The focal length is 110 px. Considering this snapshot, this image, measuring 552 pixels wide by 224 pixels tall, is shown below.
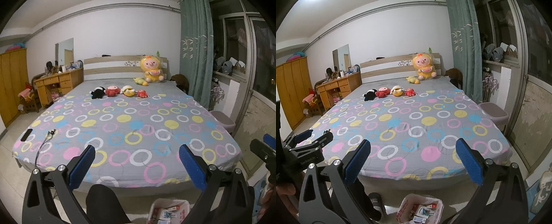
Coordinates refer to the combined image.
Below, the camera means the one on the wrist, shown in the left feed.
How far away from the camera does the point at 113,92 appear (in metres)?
1.188

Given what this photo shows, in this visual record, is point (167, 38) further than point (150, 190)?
Yes

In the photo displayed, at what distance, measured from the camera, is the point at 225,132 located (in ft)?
1.985

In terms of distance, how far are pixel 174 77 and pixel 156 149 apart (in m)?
1.704

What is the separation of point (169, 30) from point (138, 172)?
244.6cm

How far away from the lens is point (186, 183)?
38.5 cm

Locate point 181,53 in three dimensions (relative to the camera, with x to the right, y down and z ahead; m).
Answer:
(0.932, -1.291, 1.798)

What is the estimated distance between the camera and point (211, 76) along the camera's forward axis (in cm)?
106.0

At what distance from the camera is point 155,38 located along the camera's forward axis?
1740 mm

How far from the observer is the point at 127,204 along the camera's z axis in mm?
582

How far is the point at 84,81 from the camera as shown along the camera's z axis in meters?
2.045

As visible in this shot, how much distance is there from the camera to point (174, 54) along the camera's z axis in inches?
73.98

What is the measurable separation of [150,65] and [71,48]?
73.48 inches

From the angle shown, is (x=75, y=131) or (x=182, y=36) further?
(x=182, y=36)

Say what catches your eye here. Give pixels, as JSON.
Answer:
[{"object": "thin cable", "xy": [40, 145]}, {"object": "black phone", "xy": [26, 135]}]

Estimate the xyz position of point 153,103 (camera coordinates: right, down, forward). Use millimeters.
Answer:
(166, -128, 1057)

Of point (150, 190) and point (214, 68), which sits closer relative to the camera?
point (150, 190)

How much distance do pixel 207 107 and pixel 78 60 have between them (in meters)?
2.649
